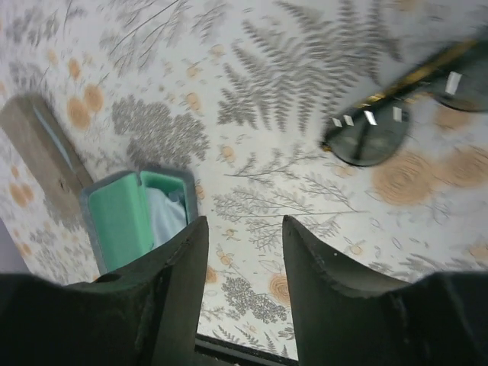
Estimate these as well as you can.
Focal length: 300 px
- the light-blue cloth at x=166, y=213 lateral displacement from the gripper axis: 3.4 in left
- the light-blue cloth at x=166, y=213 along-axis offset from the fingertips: 4.3 in
